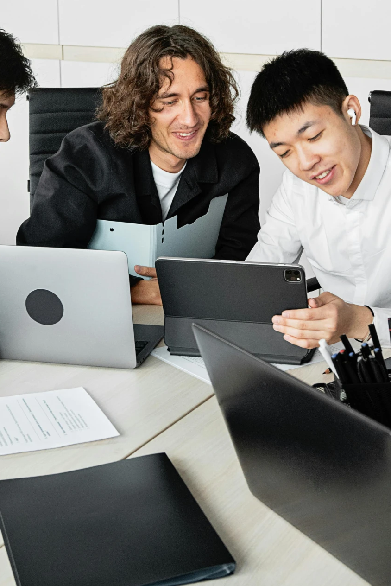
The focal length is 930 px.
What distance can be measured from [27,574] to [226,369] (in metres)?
0.33

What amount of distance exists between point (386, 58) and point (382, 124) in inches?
48.7

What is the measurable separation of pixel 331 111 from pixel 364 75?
5.49 ft

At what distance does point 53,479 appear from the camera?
4.23 ft

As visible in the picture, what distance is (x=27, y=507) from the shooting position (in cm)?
122

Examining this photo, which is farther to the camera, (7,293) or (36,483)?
(7,293)

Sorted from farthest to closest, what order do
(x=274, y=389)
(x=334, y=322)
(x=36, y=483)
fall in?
(x=334, y=322) → (x=36, y=483) → (x=274, y=389)

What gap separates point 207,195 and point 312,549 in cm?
134

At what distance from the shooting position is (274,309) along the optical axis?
1615mm

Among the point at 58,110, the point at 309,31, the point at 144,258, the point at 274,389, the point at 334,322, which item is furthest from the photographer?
the point at 309,31

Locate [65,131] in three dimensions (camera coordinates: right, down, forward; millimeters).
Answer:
(-411, -508, 2885)

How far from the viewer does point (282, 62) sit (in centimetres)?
200

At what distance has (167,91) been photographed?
7.26 ft

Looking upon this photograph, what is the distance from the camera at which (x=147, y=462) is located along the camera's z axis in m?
1.34

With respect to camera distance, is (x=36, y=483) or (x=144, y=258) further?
(x=144, y=258)

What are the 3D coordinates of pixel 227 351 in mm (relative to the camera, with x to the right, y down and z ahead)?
(37, 66, 1093)

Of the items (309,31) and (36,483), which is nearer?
(36,483)

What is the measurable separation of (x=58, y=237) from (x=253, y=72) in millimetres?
1829

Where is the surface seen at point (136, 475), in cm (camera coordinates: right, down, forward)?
(-8, 25, 131)

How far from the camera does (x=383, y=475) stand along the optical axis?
90 centimetres

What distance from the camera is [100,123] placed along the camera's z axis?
2.40m

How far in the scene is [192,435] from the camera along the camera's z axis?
4.72ft

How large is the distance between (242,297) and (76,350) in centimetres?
31
